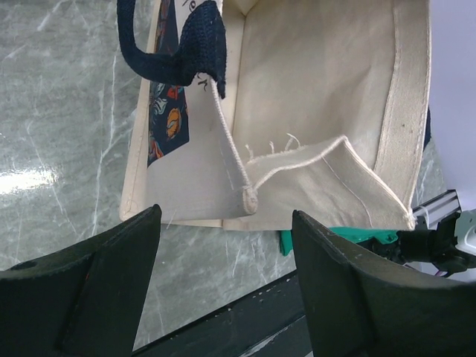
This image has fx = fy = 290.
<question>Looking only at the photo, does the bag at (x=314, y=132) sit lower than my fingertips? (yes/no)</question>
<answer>No.</answer>
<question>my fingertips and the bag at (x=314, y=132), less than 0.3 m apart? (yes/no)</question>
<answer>Yes.</answer>
